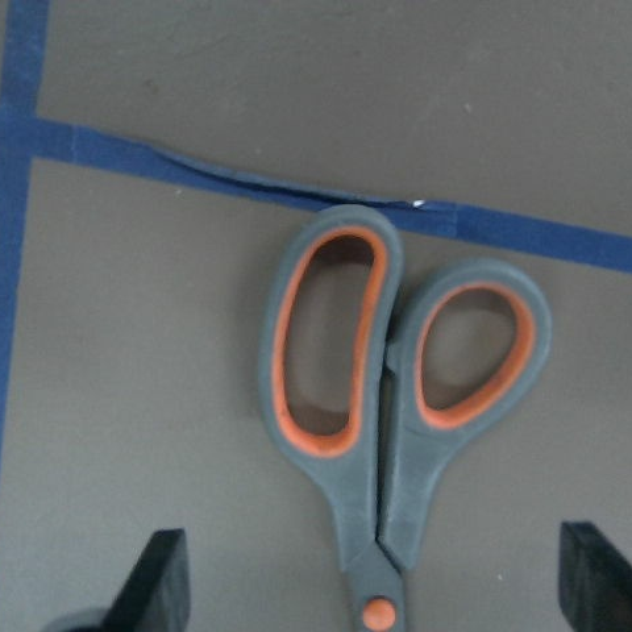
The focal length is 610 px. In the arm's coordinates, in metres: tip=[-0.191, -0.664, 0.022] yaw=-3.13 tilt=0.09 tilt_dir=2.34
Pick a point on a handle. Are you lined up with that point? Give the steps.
Handle: at (340, 461)
Spot straight below the gripper: (360, 502)
Gap right in the image ≈ -0.005 m
Gap up in the image ≈ 0.014 m
Image right, in the arm's axes = (cos(yaw), sin(yaw)) = (cos(-3.13), sin(-3.13)) = (-1.000, -0.012)
Image up, in the arm's axes = (-sin(yaw), cos(yaw)) = (0.012, -1.000)
Move = gap right × image right + gap up × image up = -0.005 × (-1.000, -0.012) + 0.014 × (0.012, -1.000) = (0.005, -0.014) m
Target = tip + move = (-0.191, -0.664) + (0.005, -0.014) = (-0.186, -0.678) m
Distance to move = √(0.005² + (-0.014)²) = 0.015 m
Lined up (within 0.02 m)? 0.015 < 0.02, so yes
